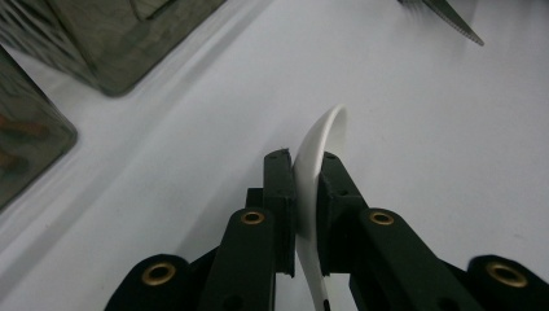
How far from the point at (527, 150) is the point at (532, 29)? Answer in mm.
141mm.

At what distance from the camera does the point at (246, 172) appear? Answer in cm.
16cm.

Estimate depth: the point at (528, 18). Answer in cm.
26cm.

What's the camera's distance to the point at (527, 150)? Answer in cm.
18cm.

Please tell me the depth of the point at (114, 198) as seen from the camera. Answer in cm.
14cm.

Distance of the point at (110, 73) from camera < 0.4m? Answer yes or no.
Yes.

